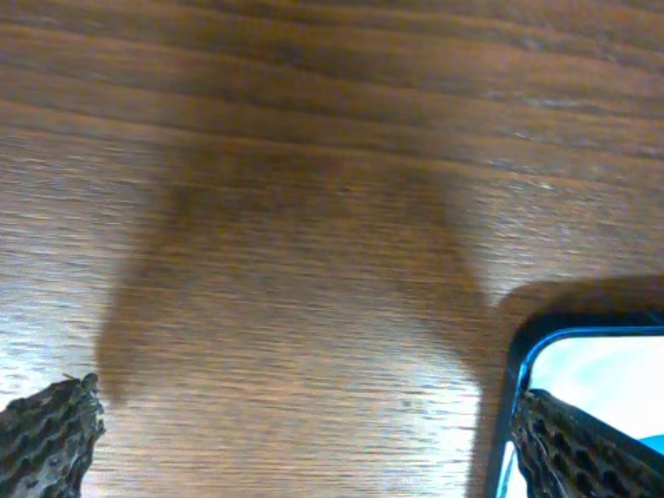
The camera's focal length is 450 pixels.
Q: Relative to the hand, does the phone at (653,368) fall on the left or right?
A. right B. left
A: A
